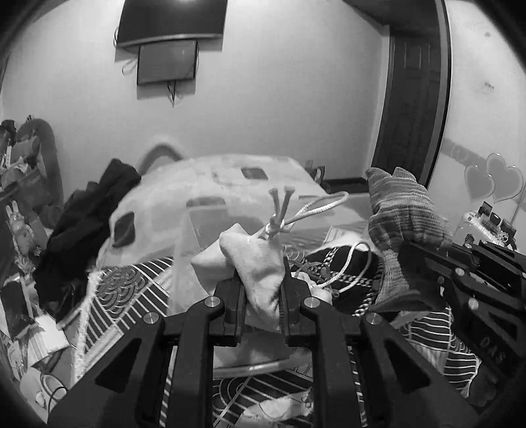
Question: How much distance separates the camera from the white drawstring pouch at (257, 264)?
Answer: 9.1 cm.

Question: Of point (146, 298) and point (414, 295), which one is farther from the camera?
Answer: Point (146, 298).

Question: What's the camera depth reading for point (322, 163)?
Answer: 188.6 cm.

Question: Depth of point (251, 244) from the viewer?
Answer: 9.4 cm.

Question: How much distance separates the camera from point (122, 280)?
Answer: 19.7 cm.

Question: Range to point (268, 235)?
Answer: 10.0 cm.

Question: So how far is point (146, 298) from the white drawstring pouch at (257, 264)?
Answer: 17.2 cm.

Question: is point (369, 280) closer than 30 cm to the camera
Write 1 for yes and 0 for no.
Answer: 1

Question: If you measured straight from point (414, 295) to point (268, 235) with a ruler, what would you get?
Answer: 10.1 cm.

